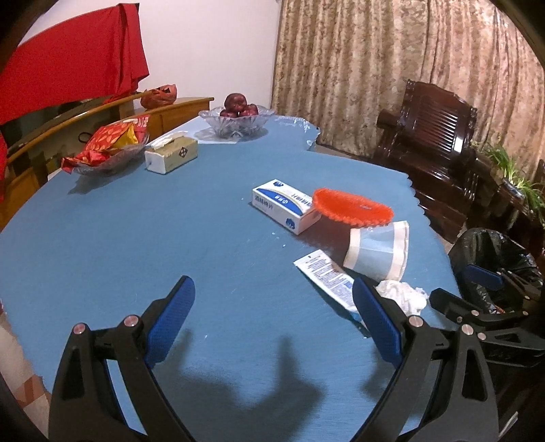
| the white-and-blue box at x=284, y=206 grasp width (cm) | 6.3 |
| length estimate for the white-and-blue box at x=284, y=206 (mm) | 109 |
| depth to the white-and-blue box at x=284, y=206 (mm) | 304 |
